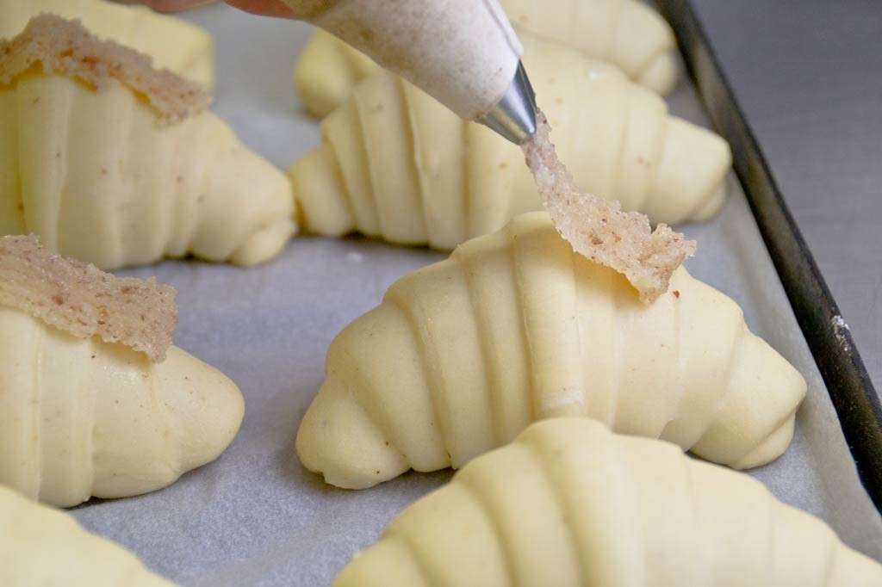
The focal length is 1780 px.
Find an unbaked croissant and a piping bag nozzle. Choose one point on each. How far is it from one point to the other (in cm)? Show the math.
Unbaked croissant: at (540, 364), depth ≈ 45.3 cm
Piping bag nozzle: at (514, 110), depth ≈ 43.4 cm
Gap in the image plane ≈ 6.3 cm
Depth gap = 45.3 − 43.4 = 1.9 cm
Distance = √(gap in the image plane² + depth gap²) = √(6.3² + 1.9²) = 6.6 cm
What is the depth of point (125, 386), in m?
0.47
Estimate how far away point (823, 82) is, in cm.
63.2
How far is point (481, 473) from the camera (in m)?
0.42
